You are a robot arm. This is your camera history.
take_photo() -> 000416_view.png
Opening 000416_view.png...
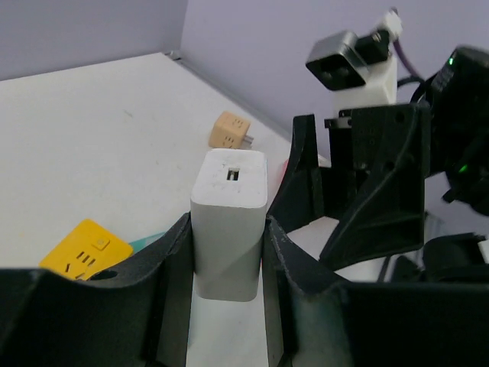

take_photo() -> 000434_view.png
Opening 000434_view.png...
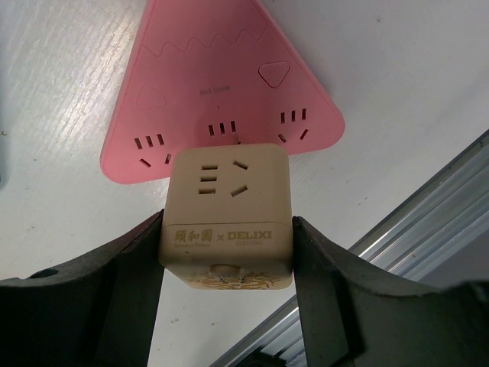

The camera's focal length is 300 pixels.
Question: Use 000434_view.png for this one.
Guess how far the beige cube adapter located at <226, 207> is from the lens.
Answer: approximately 12.4cm

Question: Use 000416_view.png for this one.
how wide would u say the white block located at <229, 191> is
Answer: approximately 2.9cm

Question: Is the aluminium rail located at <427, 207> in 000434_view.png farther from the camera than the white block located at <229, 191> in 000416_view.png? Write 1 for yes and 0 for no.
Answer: 1

